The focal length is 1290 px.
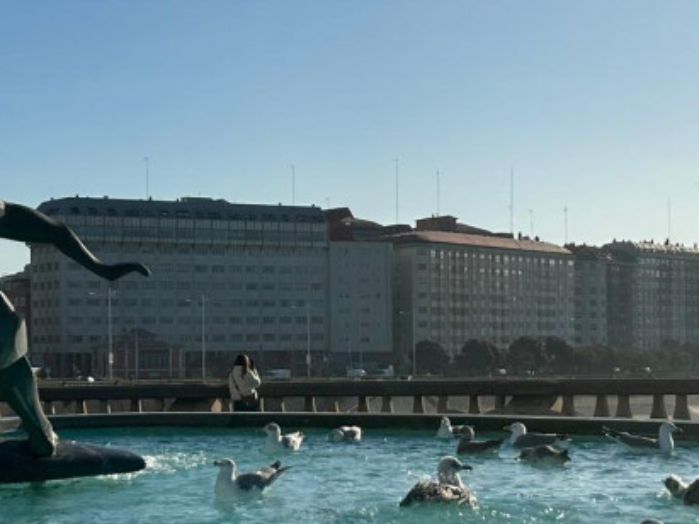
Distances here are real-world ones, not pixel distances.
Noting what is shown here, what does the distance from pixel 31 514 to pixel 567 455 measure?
801 centimetres

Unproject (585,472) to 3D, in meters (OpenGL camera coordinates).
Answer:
(3.41, -3.04, -18.53)

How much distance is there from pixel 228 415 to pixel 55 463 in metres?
9.93

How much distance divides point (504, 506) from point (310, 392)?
1873cm

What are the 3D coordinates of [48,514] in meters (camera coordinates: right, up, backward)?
(-3.44, -2.89, -14.68)

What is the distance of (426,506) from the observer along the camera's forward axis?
13956 millimetres

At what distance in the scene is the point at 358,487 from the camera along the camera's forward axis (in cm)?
1691

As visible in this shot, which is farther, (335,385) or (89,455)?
(335,385)

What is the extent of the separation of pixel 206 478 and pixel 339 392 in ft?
50.7

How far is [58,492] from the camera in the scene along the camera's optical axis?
16729 mm

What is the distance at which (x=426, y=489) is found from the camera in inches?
552

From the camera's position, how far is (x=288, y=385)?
33191 millimetres

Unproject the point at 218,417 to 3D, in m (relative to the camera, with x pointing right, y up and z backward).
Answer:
(-2.74, -3.26, -26.93)

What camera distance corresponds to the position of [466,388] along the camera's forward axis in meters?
32.7

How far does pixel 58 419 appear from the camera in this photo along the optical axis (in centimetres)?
2666

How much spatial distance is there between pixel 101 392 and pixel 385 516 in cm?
1918

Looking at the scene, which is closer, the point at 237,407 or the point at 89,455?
the point at 89,455

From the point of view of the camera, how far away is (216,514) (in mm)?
14539

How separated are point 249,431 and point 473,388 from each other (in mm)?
7753

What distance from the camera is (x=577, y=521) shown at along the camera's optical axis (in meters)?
13.5
